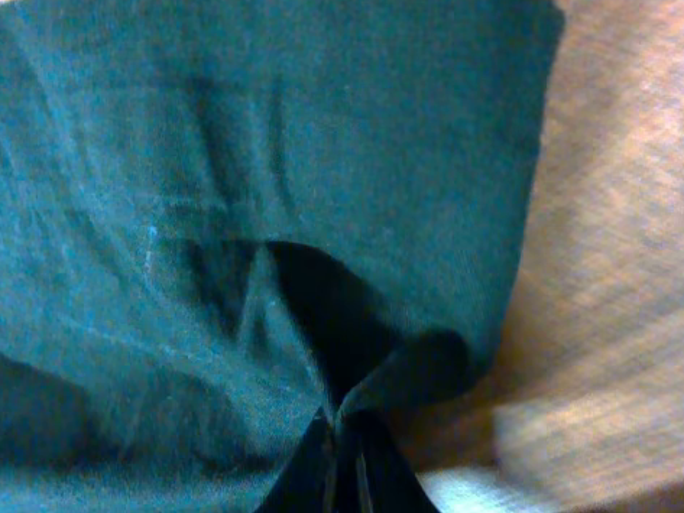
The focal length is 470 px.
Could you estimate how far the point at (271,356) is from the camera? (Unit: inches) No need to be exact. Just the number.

4

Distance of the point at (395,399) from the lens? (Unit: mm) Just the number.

89

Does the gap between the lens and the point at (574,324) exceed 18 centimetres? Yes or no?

no

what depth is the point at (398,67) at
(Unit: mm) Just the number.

84

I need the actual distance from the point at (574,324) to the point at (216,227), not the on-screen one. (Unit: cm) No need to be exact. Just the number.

8

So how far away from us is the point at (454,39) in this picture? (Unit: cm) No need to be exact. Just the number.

8

